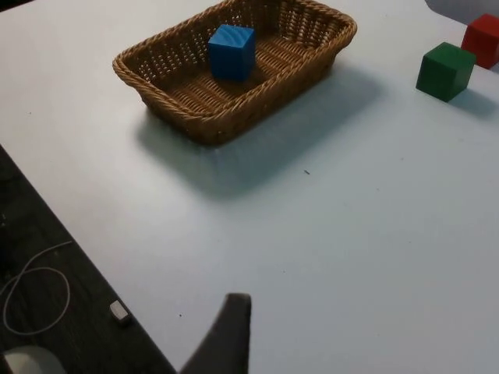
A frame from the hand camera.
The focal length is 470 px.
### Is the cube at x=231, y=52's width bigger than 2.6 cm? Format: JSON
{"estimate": true}

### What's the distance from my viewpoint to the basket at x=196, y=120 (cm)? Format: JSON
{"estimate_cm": 52.7}

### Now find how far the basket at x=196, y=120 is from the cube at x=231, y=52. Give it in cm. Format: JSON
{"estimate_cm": 15.6}

